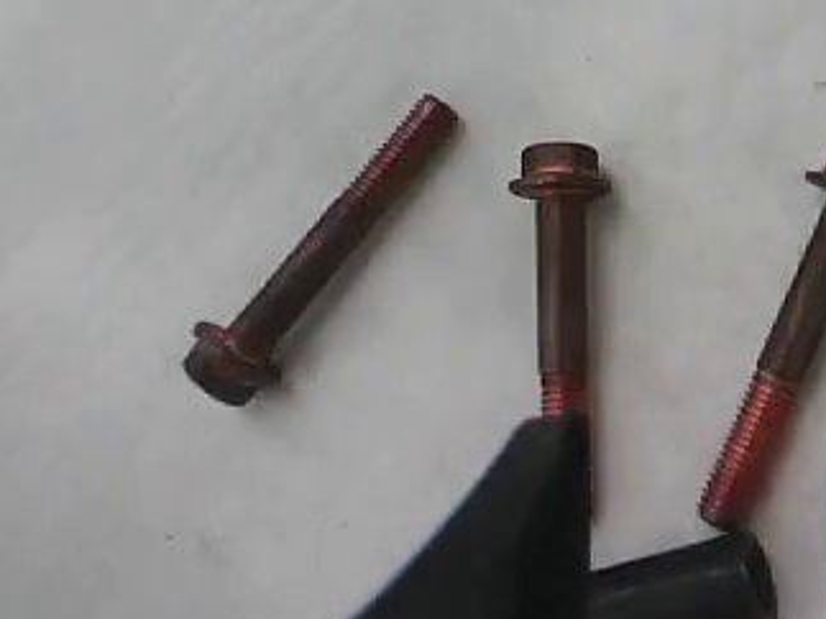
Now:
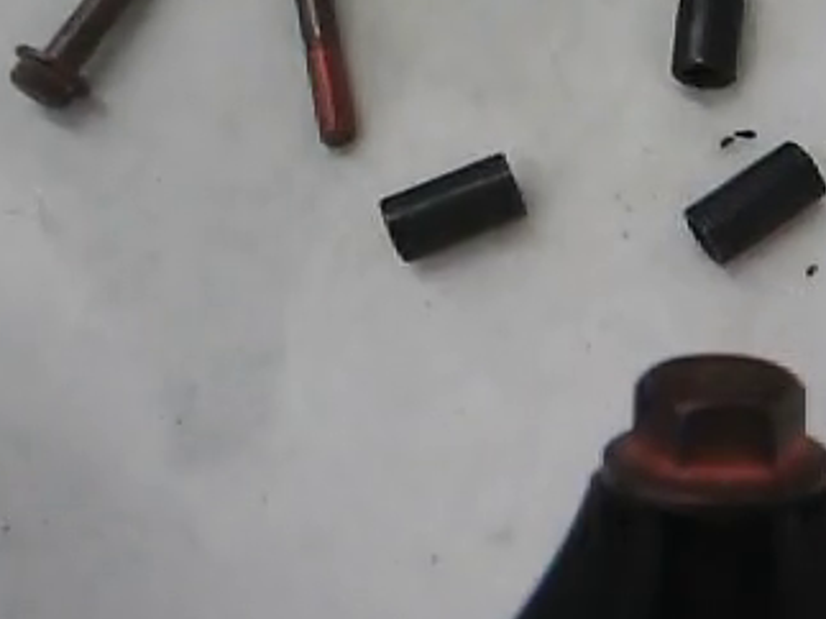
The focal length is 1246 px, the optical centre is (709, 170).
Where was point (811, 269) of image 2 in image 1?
out of view
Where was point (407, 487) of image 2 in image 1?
out of view
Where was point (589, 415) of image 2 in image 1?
out of view
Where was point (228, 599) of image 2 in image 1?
out of view
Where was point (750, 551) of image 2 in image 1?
on the gripper
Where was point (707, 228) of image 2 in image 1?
out of view
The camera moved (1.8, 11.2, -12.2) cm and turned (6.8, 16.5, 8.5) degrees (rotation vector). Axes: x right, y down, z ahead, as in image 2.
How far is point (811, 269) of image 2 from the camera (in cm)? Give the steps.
Match in image 1: out of view, so can't triangulate
Estimated depth: about 32.9 cm
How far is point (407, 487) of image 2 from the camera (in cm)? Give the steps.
Match in image 1: out of view, so can't triangulate
Estimated depth: about 31.2 cm
